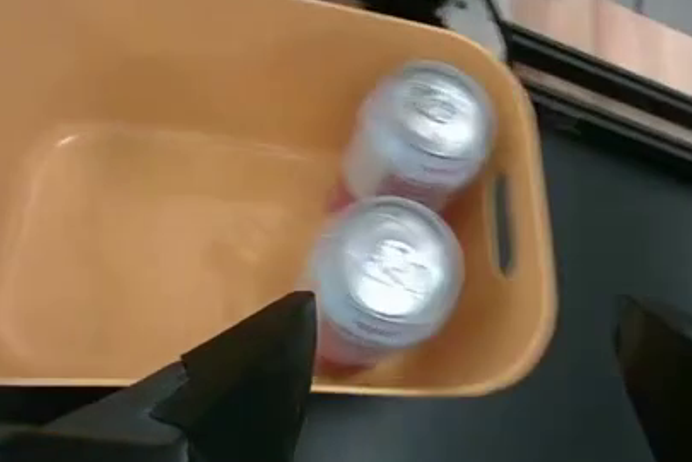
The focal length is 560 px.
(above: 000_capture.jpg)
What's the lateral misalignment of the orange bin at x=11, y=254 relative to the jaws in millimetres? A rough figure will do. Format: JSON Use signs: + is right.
{"right_mm": -222}
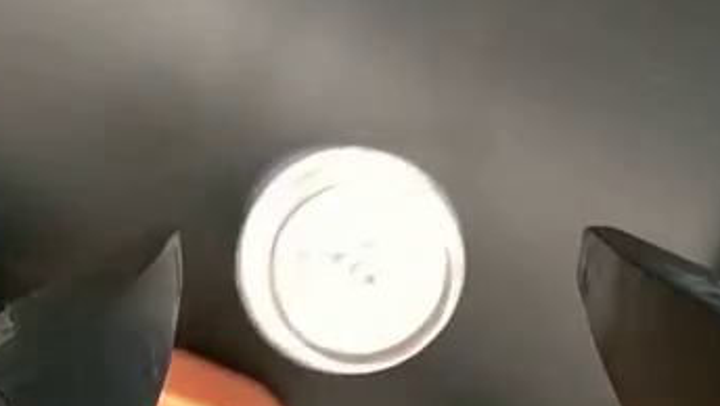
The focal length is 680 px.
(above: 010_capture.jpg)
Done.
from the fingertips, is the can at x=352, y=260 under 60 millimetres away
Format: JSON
{"estimate": false}
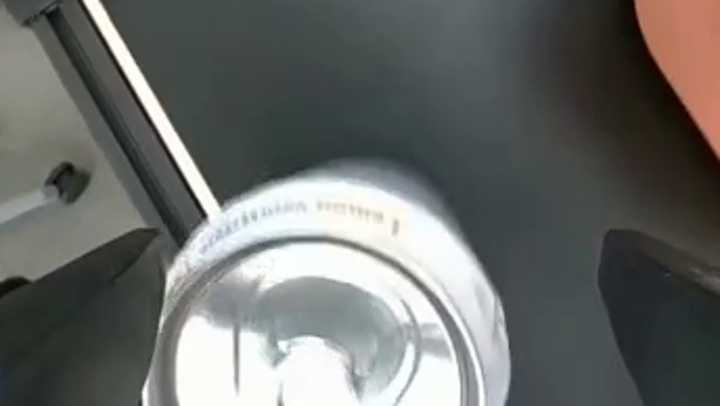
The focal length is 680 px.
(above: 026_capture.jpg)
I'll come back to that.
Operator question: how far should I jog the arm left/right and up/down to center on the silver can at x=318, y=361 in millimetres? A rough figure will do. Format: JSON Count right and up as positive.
{"right_mm": -10, "up_mm": -8}
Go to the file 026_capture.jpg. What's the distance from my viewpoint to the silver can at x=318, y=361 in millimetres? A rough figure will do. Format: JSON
{"estimate_mm": 98}
